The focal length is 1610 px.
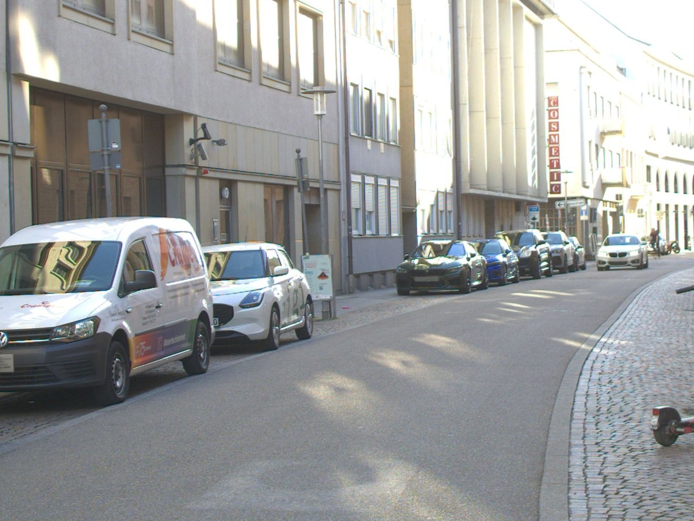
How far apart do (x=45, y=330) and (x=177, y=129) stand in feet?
52.0

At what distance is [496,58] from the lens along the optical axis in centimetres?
6167

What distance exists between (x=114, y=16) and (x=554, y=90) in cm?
5458

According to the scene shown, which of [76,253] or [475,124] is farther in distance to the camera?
[475,124]

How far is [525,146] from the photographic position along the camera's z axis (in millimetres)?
68670

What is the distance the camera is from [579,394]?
50.0 feet

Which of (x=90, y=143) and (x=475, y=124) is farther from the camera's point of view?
(x=475, y=124)

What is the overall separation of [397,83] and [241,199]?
14.5 metres

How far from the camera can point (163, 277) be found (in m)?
16.0

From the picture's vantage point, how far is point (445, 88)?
176ft

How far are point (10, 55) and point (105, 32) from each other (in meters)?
3.47

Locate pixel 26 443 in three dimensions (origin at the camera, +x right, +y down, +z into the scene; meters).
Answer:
(-2.54, 1.44, 12.71)

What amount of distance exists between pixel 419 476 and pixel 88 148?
16667 millimetres

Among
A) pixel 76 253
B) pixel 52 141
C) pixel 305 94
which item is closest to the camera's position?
pixel 76 253

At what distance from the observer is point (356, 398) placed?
14.8 m

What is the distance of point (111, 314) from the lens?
1504 centimetres

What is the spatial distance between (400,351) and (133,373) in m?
5.58

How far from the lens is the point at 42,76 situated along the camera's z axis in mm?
23095

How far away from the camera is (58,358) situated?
14628 mm

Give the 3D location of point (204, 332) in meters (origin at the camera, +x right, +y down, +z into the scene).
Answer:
(-1.58, 0.79, 17.82)

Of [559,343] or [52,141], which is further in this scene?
[52,141]

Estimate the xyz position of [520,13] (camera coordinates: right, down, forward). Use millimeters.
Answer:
(7361, -10407, 68634)

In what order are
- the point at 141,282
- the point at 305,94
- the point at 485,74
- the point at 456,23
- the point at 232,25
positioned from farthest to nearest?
the point at 485,74
the point at 456,23
the point at 305,94
the point at 232,25
the point at 141,282
